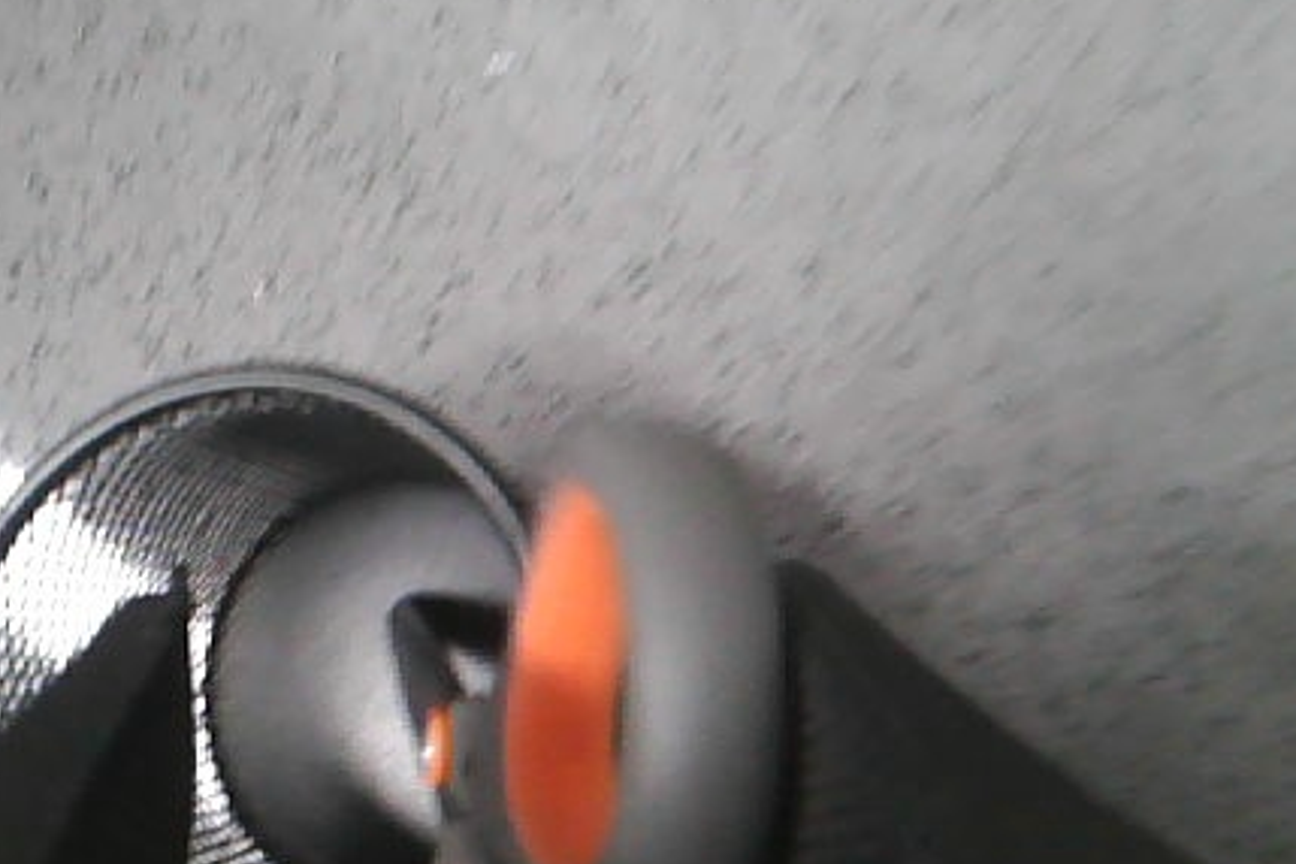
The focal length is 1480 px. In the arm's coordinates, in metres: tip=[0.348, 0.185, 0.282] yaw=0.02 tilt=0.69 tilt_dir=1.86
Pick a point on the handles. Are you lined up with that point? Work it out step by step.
Handles: pixel (660, 651)
Where the gripper would land, going straight down: (492, 689)
Gap right in the image ≈ 0.016 m
Gap up in the image ≈ 0.002 m
Image right, in the arm's axes = (cos(yaw), sin(yaw)) = (cos(0.02), sin(0.02)) = (1.000, 0.020)
Image up, in the arm's axes = (-sin(yaw), cos(yaw)) = (-0.020, 1.000)
Move = gap right · image right + gap up · image up = 0.016 · (1.000, 0.020) + 0.002 · (-0.020, 1.000) = (0.016, 0.002) m
Target = tip + move = (0.348, 0.185) + (0.016, 0.002) = (0.364, 0.187) m
Distance to move = √(0.016² + 0.002²) = 0.016 m
Lined up (within 0.02 m)? 0.016 < 0.02, so yes
